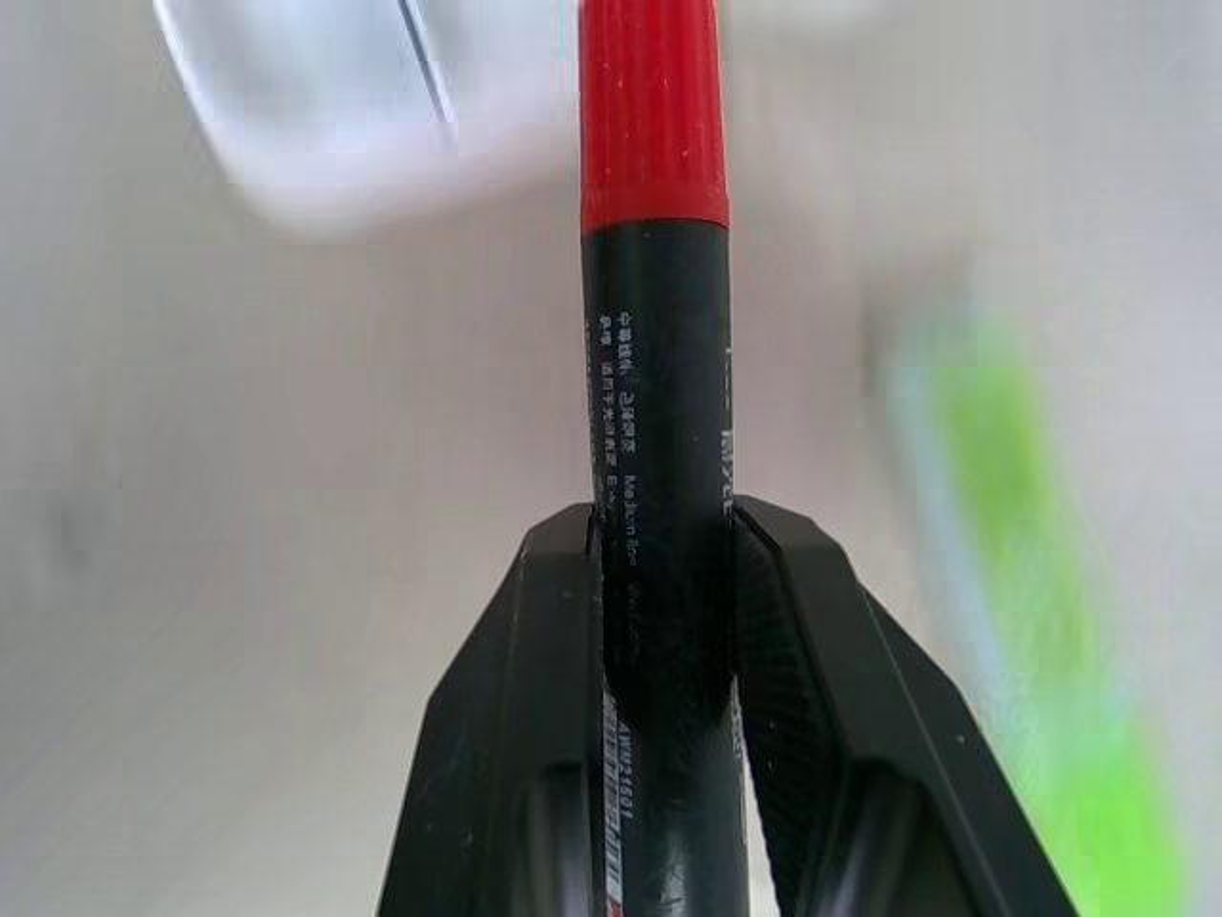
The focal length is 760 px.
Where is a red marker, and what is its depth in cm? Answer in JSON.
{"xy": [655, 209], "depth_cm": 8.2}
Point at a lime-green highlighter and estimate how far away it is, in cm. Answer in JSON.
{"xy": [969, 430], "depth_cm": 14.2}
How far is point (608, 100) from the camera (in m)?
0.084
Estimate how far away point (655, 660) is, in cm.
8.4
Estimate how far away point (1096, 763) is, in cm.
14.0
